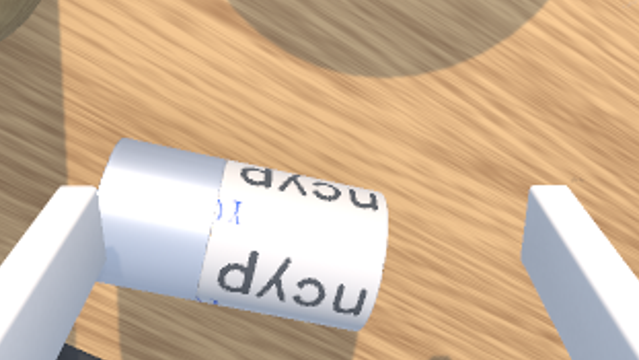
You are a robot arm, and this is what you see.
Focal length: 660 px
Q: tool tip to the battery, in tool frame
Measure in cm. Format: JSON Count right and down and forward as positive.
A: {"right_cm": -1.2, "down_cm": 1.0, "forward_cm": 1.1}
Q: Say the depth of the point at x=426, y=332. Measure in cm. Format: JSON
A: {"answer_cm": 14.8}
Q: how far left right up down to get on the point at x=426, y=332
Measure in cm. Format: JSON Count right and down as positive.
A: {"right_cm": 2.6, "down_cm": 5.1}
